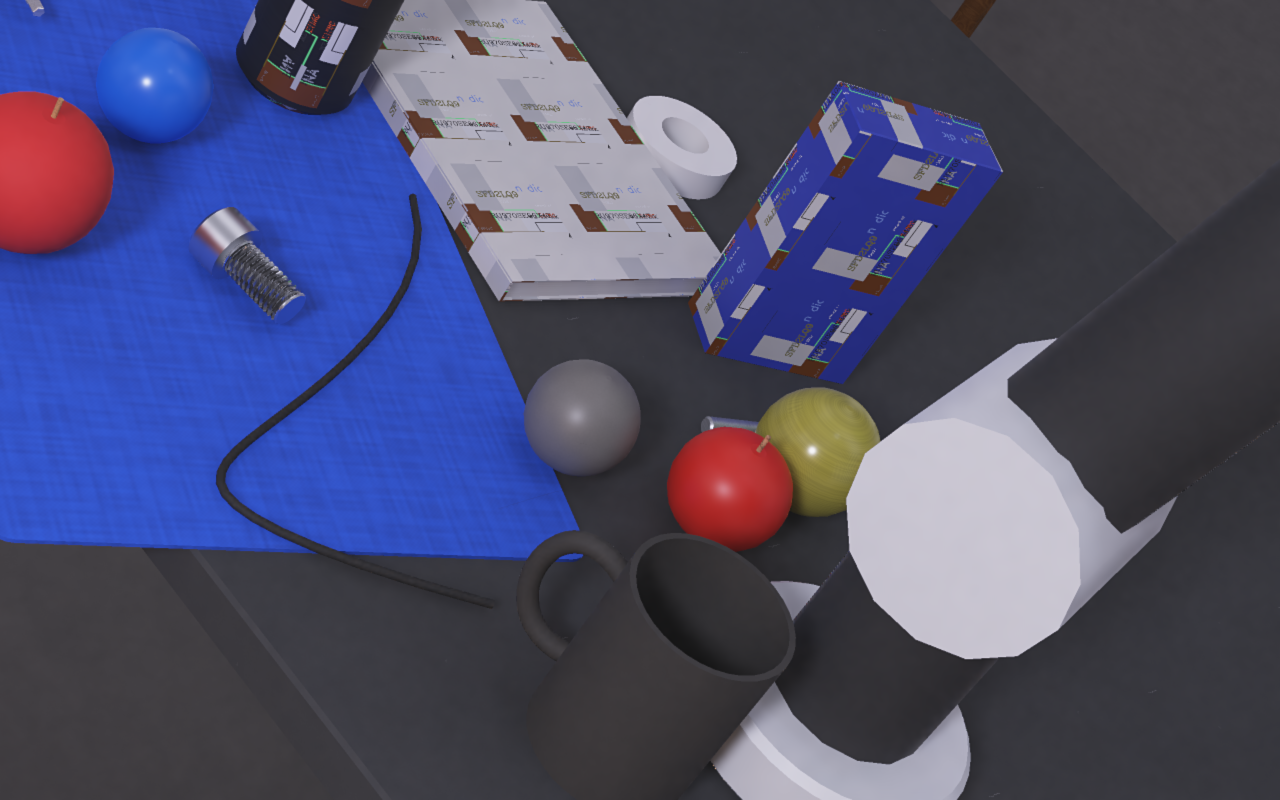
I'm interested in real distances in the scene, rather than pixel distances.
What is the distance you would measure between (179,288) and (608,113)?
0.355 meters

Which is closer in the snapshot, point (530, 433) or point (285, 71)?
point (530, 433)

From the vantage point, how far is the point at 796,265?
124.3 centimetres

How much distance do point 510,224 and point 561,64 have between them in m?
0.178

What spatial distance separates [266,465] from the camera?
1046mm

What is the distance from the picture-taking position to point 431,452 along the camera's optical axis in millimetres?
1107

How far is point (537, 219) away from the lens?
4.133 ft

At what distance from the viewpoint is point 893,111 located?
3.981 ft

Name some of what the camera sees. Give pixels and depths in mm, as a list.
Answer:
- book [533, 155]: 1302 mm
- box [843, 234]: 1234 mm

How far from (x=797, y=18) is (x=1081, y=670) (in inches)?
22.43

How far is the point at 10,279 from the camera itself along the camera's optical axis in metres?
1.051

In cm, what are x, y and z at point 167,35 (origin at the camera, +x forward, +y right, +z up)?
(114.1, -23.1, 17.8)

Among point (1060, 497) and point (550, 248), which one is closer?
point (1060, 497)

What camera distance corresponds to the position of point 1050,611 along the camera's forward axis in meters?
0.939

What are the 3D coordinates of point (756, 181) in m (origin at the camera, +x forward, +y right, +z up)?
(1.435, 0.072, 0.134)

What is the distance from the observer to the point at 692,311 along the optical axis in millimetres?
1297

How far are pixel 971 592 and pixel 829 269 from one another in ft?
1.088

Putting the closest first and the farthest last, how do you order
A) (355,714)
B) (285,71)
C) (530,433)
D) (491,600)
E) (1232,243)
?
1. (1232,243)
2. (355,714)
3. (491,600)
4. (530,433)
5. (285,71)
